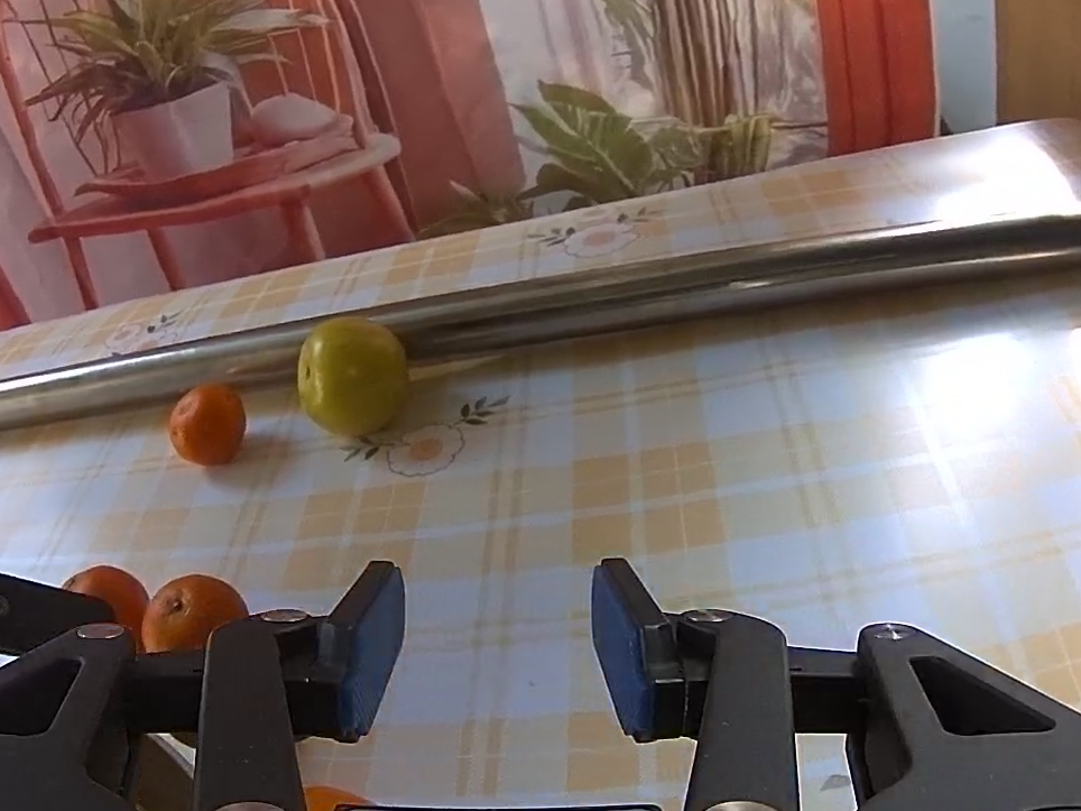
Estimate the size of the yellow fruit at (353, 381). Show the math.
Actual size ≈ 4.7 cm
Edges: (353, 318), (353, 436)
Size in the image = 436 − 318 = 118 px
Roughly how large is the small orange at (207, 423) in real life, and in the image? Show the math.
Actual size ≈ 3.4 cm
Edges: (207, 385), (207, 466)
Size in the image = 466 − 385 = 81 px
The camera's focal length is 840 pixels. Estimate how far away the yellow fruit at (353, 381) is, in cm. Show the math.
Distance = focal length × actual size ÷ size in the image = 840 × 4.7 ÷ 118 = 33.5 cm
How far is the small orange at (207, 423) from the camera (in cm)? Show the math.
Distance = focal length × actual size ÷ size in the image = 840 × 3.4 ÷ 81 = 35.3 cm
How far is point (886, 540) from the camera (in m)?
0.234
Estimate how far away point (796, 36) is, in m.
0.625
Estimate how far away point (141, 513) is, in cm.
34.0
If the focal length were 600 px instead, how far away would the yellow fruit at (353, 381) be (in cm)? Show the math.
Distance = focal length × actual size ÷ size in the image = 600 × 4.7 ÷ 118 = 23.9 cm
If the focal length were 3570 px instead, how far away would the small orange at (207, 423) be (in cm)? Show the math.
Distance = focal length × actual size ÷ size in the image = 3570 × 3.4 ÷ 81 = 149.9 cm
